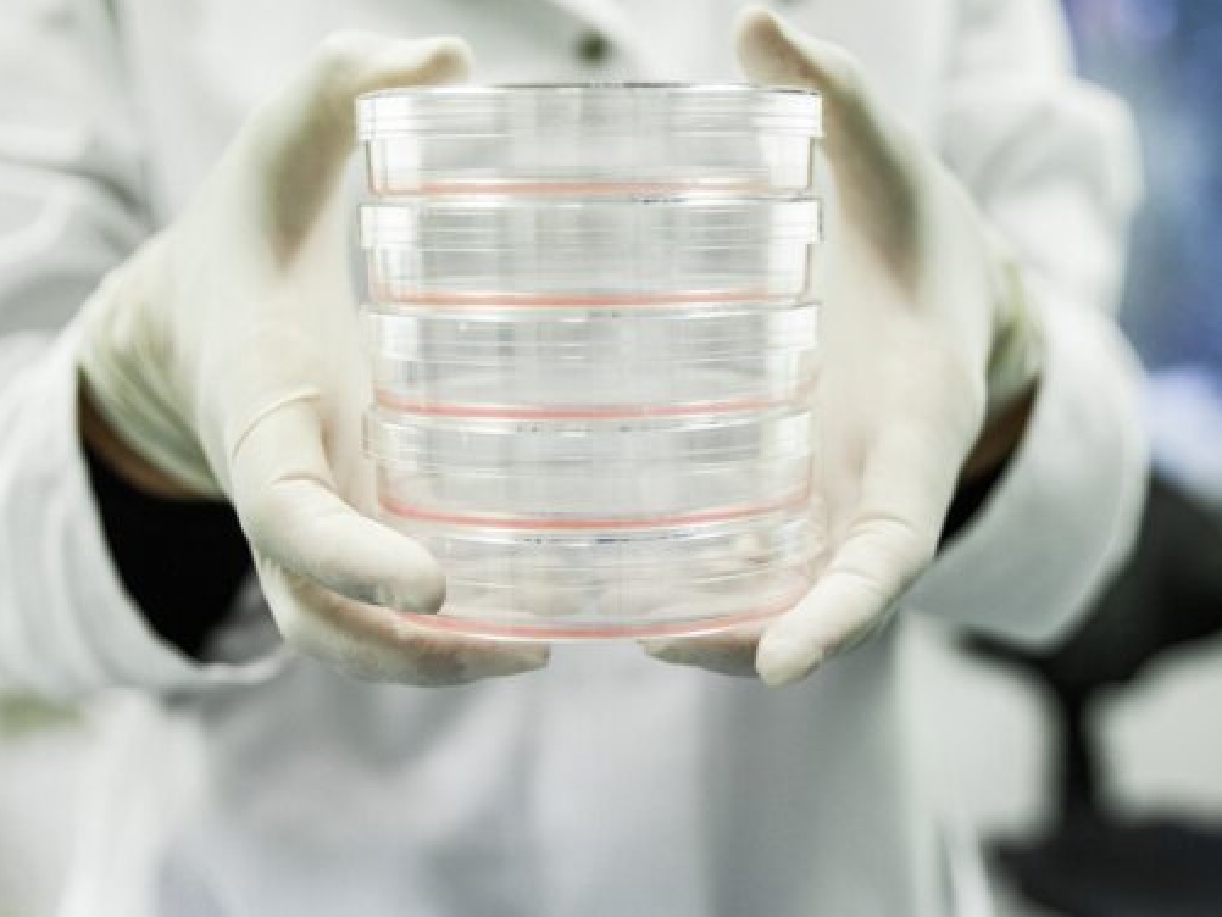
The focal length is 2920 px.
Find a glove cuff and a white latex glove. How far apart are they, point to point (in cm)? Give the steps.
Glove cuff: pixel (137, 384), depth: about 68.6 cm
White latex glove: pixel (881, 359), depth: about 68.5 cm
Gap across the image: about 17.5 cm
Depth gap = 68.6 - 68.5 = 0.1 cm
Straight-line distance = sqrt(gap across the image^2 + depth gap^2) = sqrt(17.5^2 + 0.1^2) = 17.5 cm
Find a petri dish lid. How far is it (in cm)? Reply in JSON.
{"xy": [591, 108], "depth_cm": 60.3}
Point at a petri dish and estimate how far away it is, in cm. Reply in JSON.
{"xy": [591, 137], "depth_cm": 60.7}
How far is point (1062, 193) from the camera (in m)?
0.873
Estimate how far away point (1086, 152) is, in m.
0.869
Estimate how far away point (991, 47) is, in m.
0.870
